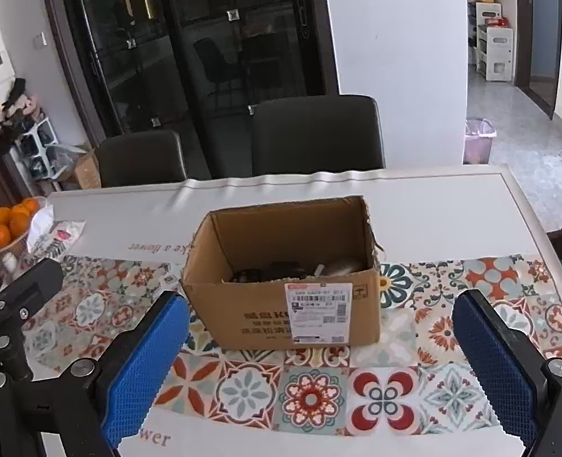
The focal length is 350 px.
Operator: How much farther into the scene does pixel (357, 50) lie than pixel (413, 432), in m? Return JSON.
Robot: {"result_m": 1.00}
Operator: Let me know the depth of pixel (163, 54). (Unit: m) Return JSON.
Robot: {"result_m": 1.68}
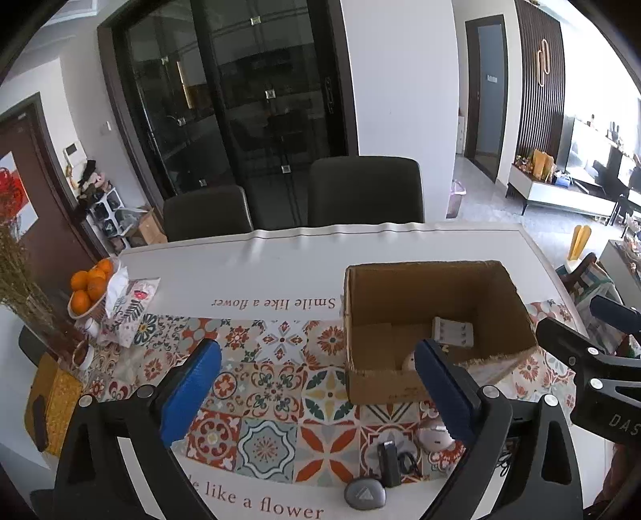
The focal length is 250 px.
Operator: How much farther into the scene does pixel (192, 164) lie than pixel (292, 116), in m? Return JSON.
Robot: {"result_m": 0.28}
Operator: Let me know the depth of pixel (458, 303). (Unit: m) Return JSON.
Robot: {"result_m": 0.36}
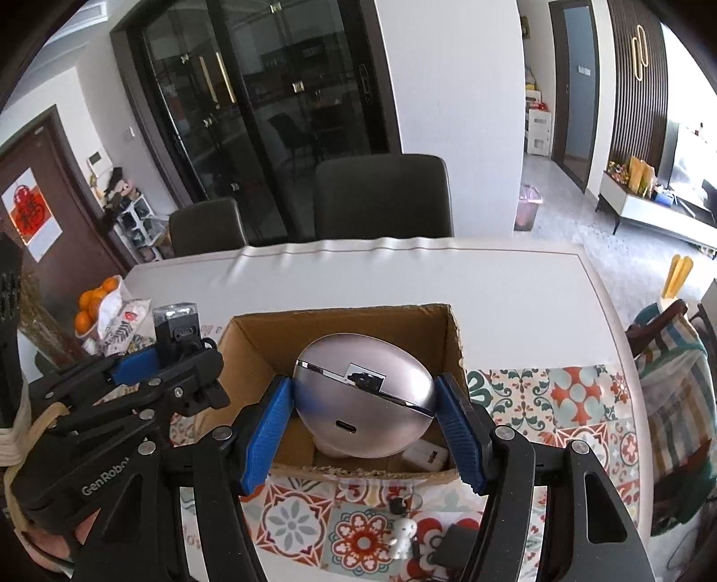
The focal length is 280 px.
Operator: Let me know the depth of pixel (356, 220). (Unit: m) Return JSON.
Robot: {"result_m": 0.73}
